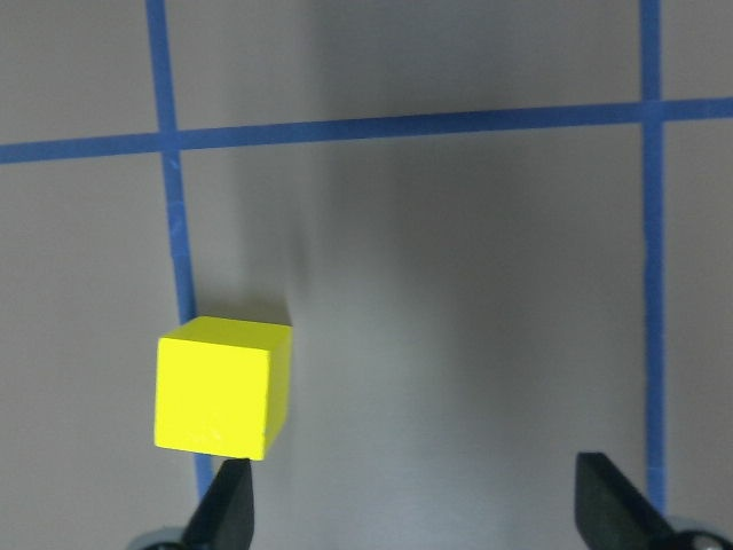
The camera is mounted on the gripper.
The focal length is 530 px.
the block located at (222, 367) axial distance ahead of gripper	6cm
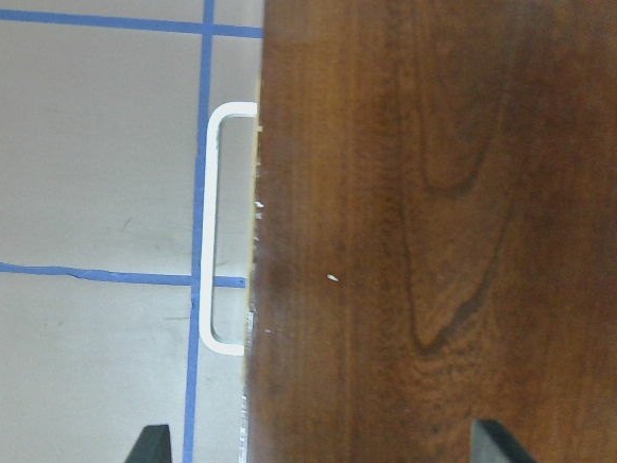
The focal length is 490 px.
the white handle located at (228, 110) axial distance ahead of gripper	33cm
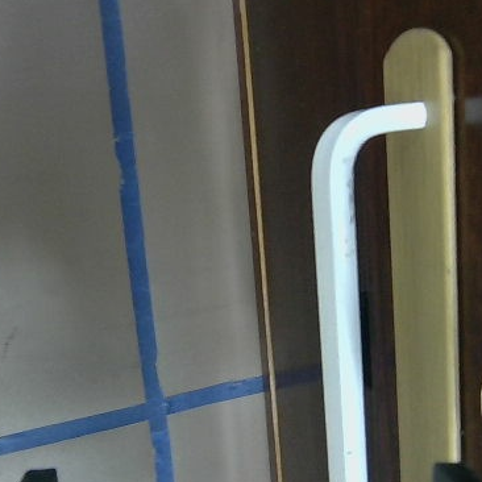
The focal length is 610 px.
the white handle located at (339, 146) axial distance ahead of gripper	2cm
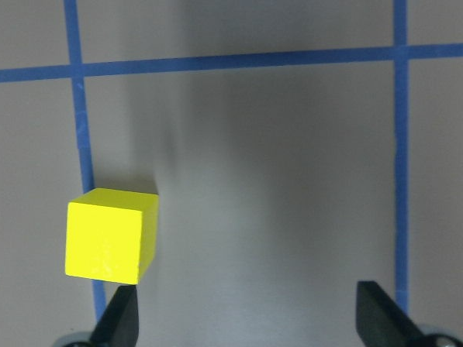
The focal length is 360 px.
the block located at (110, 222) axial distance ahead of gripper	8cm
